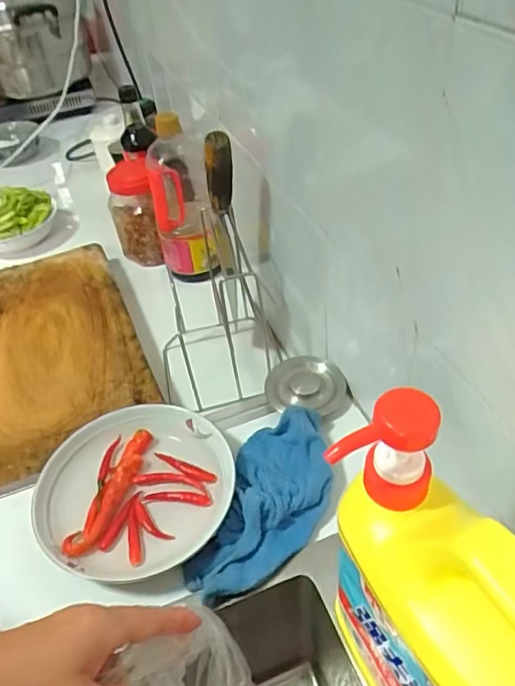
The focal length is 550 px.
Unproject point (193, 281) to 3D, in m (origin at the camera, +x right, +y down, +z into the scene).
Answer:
(-0.104, -0.100, 0.903)

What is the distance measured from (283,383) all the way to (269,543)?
178mm

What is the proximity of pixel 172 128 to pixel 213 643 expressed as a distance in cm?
65.0

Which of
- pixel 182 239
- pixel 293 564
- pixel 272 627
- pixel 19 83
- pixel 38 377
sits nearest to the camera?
pixel 293 564

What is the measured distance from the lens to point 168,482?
50.7cm

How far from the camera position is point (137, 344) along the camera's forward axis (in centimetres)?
77.0

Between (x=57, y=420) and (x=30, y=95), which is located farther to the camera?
(x=30, y=95)

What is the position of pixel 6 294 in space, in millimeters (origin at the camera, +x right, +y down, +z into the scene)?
(-392, -76, 868)

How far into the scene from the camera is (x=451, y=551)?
23.7 cm

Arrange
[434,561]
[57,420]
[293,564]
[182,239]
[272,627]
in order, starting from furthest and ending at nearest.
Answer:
[182,239]
[57,420]
[272,627]
[293,564]
[434,561]

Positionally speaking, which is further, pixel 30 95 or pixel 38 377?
pixel 30 95

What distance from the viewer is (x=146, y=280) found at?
3.237ft

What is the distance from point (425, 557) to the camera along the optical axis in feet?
0.801

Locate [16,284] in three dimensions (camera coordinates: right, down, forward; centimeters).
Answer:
(-38.1, -9.2, 87.7)

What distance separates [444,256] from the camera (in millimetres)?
346

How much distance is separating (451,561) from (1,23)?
1336mm

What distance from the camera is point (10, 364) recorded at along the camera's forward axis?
776mm

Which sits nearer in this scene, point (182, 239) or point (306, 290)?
point (306, 290)

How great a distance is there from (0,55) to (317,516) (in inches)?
47.81

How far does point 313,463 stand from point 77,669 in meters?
0.266

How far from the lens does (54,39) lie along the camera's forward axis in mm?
1232

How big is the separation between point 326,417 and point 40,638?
33.0 centimetres

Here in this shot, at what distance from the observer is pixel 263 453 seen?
0.524 metres
